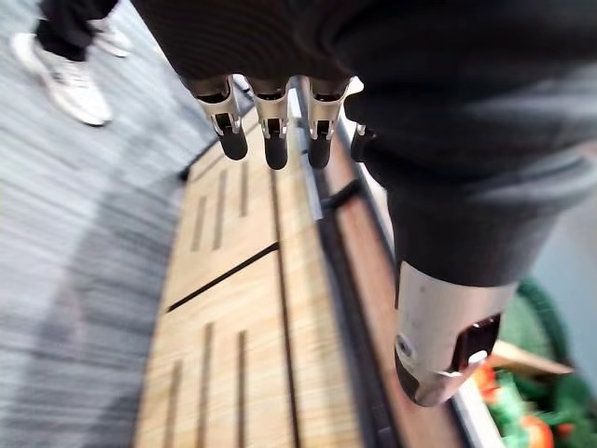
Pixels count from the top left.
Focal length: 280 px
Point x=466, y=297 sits 6.9cm from the camera.
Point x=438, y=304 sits 7.4cm from the camera.
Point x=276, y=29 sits 7.3cm from the camera.
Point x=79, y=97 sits 82.6cm from the camera.
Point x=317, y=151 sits 18.2cm from the camera.
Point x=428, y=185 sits 6.2cm from the camera.
